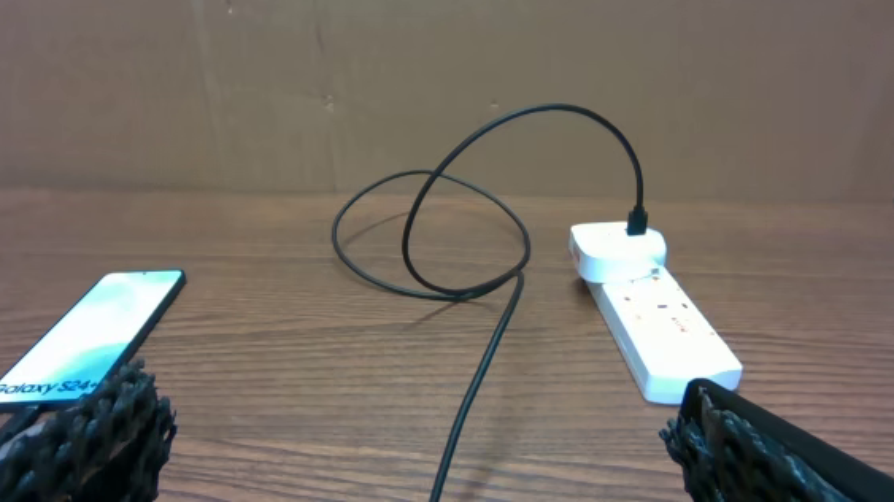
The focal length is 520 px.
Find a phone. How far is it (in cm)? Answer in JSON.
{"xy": [94, 337], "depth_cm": 38.8}
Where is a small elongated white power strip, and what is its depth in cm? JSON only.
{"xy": [674, 348], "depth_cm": 33.8}
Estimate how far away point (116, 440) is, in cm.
7.8
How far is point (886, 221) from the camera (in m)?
0.546
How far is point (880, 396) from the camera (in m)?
0.329
